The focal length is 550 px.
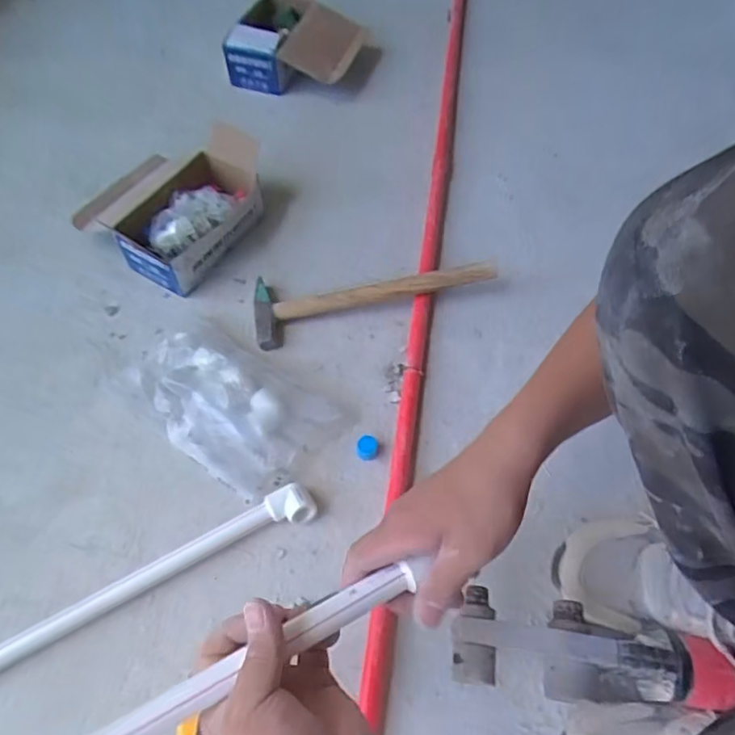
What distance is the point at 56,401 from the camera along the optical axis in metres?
0.652

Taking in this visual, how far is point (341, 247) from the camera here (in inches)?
34.38

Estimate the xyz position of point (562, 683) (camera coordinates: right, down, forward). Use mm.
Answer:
(150, 243, 423)

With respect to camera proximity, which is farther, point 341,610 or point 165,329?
point 165,329

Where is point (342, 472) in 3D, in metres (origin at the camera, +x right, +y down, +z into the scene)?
(-0.027, 0.115, 0.603)

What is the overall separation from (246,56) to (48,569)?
84.2 centimetres

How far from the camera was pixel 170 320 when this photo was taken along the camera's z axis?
0.714 m

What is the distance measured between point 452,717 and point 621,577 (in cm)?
19.5

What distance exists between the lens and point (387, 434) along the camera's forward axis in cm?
63.4

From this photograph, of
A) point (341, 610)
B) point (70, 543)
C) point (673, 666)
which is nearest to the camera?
point (341, 610)

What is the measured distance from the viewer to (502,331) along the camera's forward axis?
709 mm

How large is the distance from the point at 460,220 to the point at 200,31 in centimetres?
54.2

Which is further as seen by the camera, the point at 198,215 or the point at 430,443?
the point at 198,215

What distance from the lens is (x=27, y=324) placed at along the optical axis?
70.9 cm

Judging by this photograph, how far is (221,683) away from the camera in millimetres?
338

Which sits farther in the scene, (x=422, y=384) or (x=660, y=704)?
(x=422, y=384)

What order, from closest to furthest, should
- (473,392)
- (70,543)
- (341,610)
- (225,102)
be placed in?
(341,610) < (70,543) < (473,392) < (225,102)

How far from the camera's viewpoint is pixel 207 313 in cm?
70.6

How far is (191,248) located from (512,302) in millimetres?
423

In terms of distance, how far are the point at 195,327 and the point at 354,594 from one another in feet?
1.370

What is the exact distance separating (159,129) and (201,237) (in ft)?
1.184

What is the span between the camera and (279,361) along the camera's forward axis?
25.93 inches

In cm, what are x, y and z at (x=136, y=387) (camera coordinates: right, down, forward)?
(-26.6, 2.3, 63.7)
